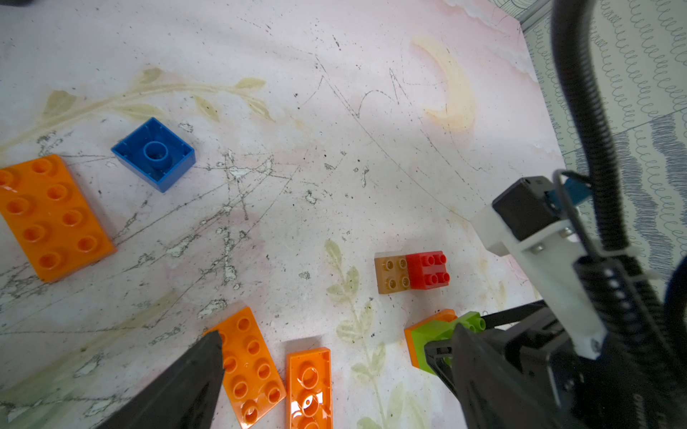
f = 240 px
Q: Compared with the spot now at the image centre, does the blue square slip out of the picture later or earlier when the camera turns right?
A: earlier
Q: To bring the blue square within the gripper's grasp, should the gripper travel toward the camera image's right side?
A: no
